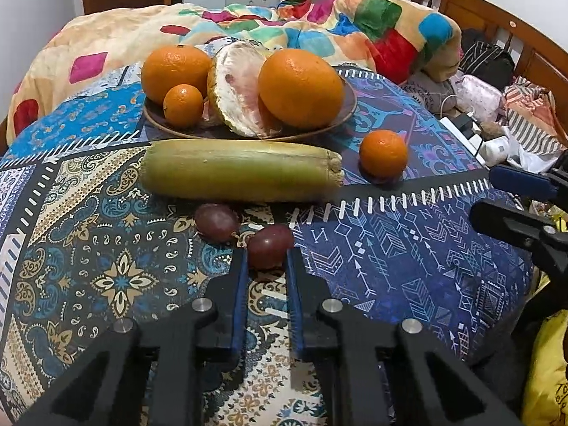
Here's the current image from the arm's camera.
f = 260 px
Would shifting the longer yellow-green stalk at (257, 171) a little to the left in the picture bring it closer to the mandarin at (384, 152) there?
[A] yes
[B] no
B

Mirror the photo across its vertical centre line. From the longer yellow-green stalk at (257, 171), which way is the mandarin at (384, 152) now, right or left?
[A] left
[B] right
A

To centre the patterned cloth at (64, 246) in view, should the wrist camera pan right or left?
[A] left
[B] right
A

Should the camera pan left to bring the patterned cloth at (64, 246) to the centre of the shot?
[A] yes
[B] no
A

